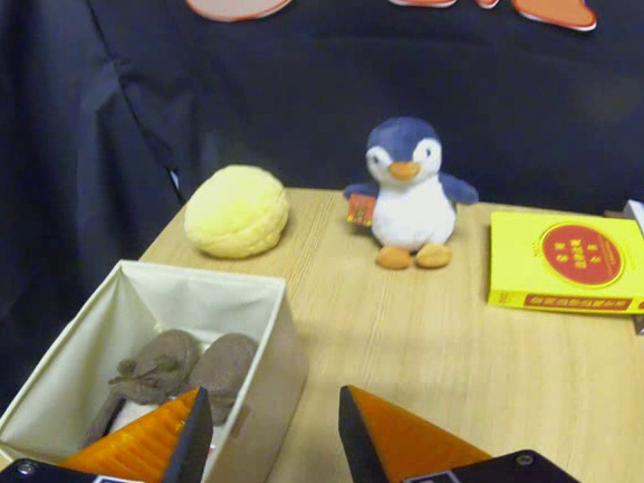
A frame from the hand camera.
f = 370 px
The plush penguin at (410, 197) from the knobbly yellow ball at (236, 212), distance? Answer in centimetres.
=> The distance is about 24.8 cm.
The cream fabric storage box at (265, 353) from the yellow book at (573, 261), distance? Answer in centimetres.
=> The distance is about 43.7 cm.
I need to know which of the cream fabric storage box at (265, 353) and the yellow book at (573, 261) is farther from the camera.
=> The yellow book, I'd say.
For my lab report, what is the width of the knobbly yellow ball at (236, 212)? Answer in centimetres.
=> 16.1 cm or so.
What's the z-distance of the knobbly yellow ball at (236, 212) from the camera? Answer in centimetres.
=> It's 53.0 cm away.
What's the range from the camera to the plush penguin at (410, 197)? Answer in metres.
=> Approximately 0.467 m.
